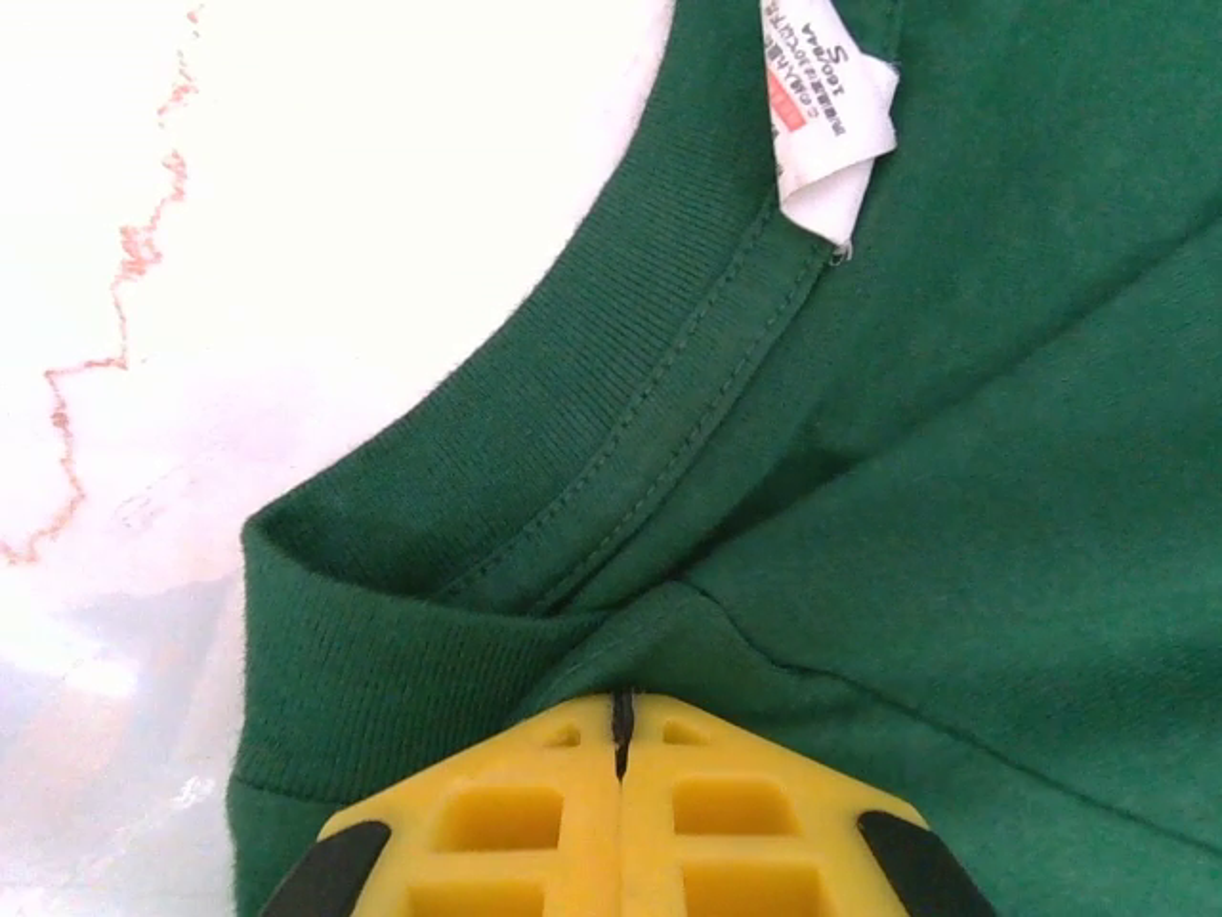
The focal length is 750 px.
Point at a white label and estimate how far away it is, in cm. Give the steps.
Pixel: (829, 90)
Endpoints: (771, 125), (888, 117)
Apparent size = √((888 - 771)² + (125 - 117)²) = 117 px
Real size ≈ 1.6 cm
Distance = focal length × real size / apparent size = 750 × 1.6 / 117 = 10.3 cm
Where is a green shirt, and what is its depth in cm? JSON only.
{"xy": [881, 507], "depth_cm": 10.2}
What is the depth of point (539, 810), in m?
0.072
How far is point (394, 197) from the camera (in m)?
0.104
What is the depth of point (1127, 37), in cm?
10.2
